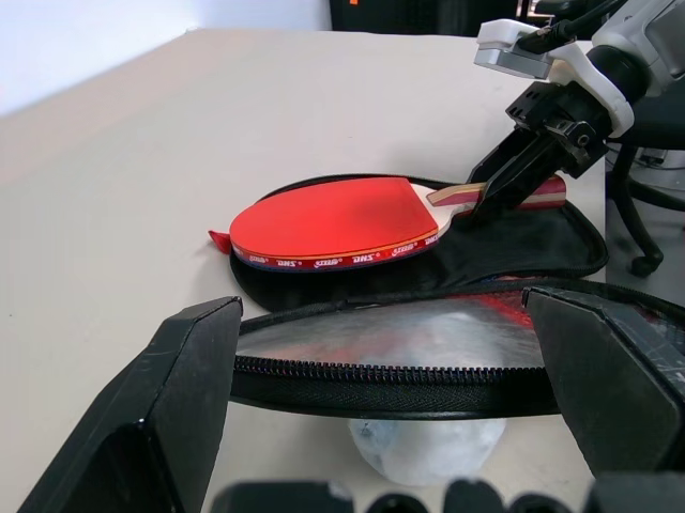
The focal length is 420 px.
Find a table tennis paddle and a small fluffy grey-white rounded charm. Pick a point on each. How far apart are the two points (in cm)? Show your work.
Table tennis paddle: pixel (360, 221), depth ≈ 28.5 cm
Small fluffy grey-white rounded charm: pixel (422, 453), depth ≈ 17.1 cm
Offset across the image ≈ 10.7 cm
Depth offset = 28.5 - 17.1 = 11.4 cm
Total distance = √(offset across the image² + depth offset²) = √(10.7² + 11.4²) = 15.6 cm
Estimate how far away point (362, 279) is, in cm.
27.0
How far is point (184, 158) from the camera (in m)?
0.415
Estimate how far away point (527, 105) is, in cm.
27.4
